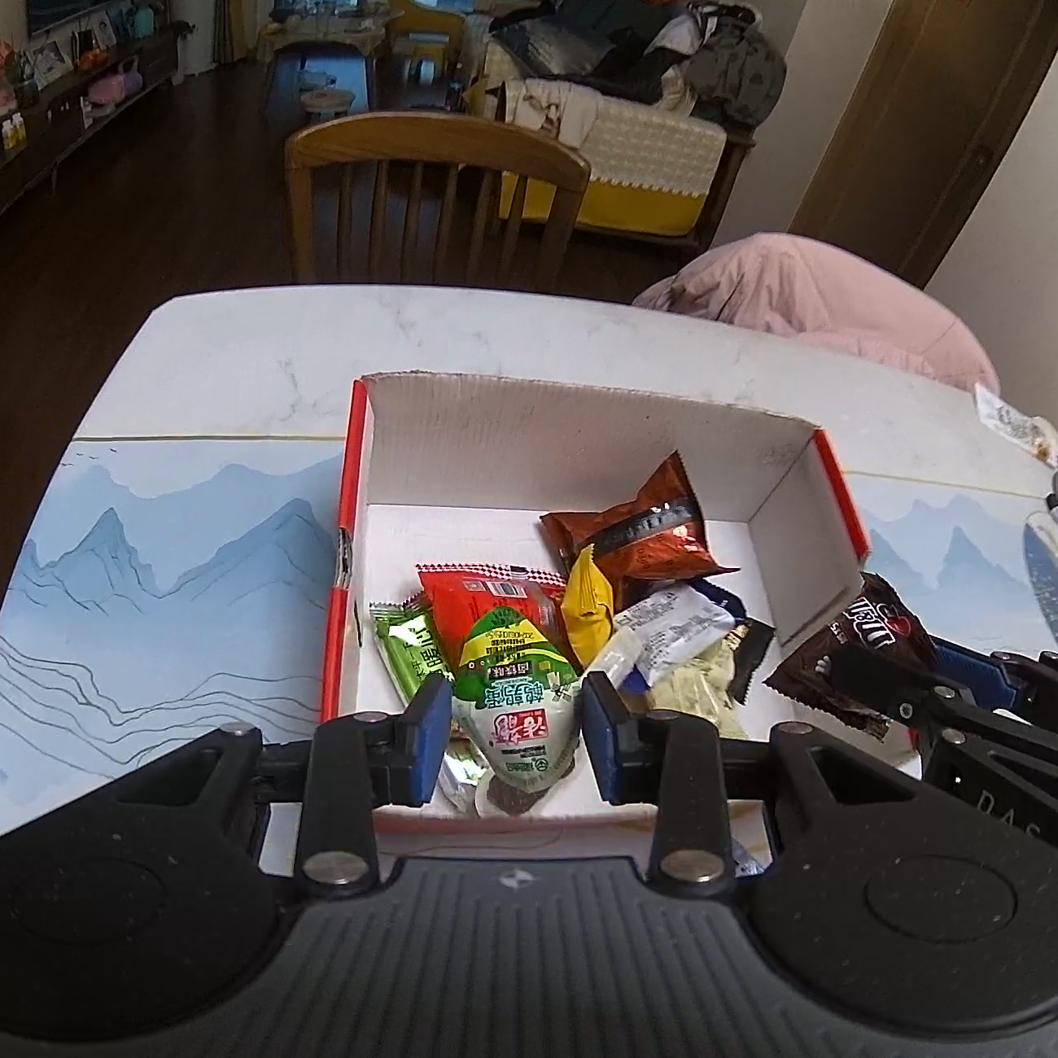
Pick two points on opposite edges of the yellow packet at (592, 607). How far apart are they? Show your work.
Real span ≈ 2.7 cm
Opposite edges: (560, 607), (614, 607)
Span in pixels = 614 − 560 = 54 px
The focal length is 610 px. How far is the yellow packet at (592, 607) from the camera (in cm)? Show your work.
Distance from the camera = focal length × real span ÷ span in pixels = 610 × 2.7 ÷ 54 = 30.5 cm
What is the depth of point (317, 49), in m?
2.343
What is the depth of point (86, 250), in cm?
166.4
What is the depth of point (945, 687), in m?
0.148
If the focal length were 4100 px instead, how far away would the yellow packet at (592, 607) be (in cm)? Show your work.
Distance from the camera = focal length × real span ÷ span in pixels = 4100 × 2.7 ÷ 54 = 205.0 cm
